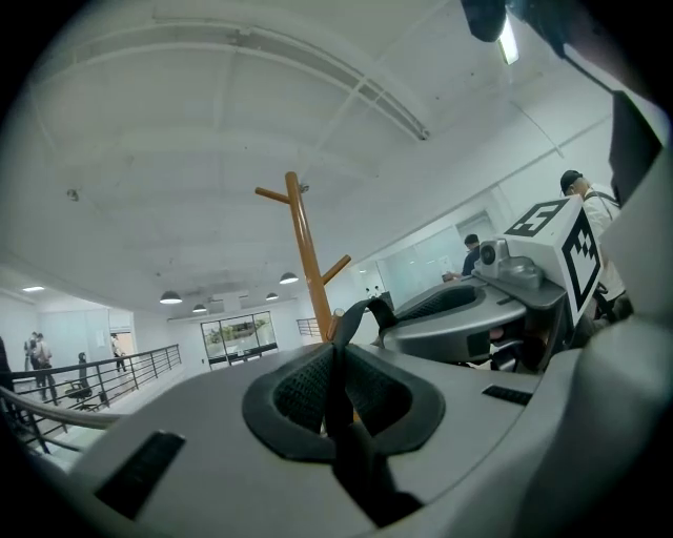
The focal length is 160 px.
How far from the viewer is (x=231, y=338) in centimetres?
659.5

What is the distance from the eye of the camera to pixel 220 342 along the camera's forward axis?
6.236 metres

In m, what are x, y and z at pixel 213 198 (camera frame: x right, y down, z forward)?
(-2.399, -1.333, 2.460)

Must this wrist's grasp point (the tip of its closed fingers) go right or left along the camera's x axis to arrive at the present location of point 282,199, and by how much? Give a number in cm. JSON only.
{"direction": "left", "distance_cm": 15.8}

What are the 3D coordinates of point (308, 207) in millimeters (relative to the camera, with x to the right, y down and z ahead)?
(-756, -1504, 3826)

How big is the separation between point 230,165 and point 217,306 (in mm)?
6419

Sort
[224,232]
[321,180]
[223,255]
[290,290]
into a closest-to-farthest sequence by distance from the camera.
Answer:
[321,180] < [224,232] < [223,255] < [290,290]

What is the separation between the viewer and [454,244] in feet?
12.497

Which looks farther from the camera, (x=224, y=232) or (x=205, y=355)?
(x=205, y=355)

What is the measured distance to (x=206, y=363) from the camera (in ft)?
17.968

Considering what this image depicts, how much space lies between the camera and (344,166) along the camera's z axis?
105.75 inches

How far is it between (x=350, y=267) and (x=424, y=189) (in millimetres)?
2844

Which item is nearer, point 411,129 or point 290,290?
point 411,129

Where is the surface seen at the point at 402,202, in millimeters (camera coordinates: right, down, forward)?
(1194, -1223, 2755)

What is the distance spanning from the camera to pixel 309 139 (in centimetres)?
206.1

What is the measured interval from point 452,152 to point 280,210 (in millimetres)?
3619

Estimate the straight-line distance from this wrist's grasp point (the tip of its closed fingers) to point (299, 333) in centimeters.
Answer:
881.7

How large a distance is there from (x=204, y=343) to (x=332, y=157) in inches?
351.13

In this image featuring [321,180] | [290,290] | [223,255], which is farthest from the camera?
[290,290]

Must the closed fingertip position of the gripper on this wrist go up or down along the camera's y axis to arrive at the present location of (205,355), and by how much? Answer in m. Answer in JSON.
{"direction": "down", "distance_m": 4.097}

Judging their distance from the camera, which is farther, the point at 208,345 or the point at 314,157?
the point at 208,345

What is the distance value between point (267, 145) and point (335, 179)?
154.6 cm

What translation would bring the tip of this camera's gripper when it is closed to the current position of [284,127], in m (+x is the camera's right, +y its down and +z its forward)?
(-0.773, -2.028, 1.643)

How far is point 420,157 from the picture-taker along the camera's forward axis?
2.288 meters

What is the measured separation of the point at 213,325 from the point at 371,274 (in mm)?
7687

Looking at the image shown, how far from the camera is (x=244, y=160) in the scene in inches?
79.38

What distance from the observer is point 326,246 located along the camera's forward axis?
496.4 centimetres
